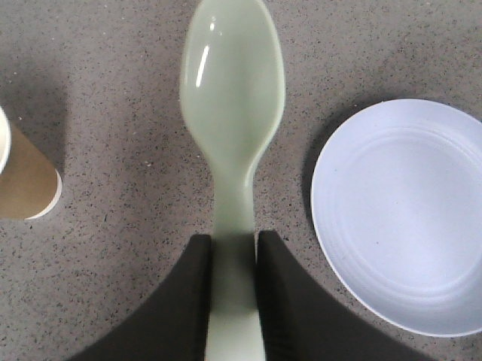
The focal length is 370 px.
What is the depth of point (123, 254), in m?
0.350
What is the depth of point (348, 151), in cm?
37.8
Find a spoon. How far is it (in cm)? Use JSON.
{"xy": [231, 68], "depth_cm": 12.4}
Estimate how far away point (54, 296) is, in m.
0.336
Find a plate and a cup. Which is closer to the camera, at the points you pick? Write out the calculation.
Plate: pixel (397, 183), depth ≈ 37.6 cm
Cup: pixel (31, 182), depth ≈ 29.5 cm
Comparison: 29.5 < 37.6
Answer: cup
